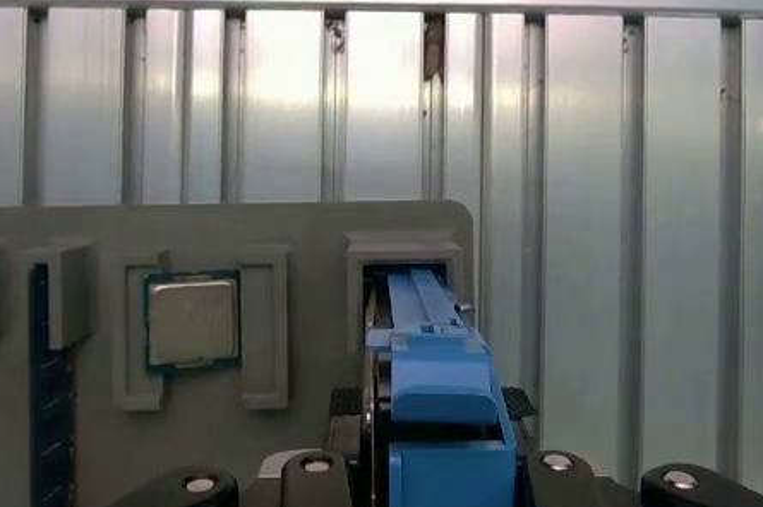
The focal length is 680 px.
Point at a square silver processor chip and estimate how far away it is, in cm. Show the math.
Location: (191, 310)
Edge pixels: (148, 321), (235, 321)
Apparent span = 235 - 148 = 87 px
True span: about 3.2 cm
Depth = focal length * true span / apparent span = 680 * 3.2 / 87 = 25.0 cm
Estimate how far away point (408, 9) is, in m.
0.275
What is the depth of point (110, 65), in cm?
27.4
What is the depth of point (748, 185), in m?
0.274
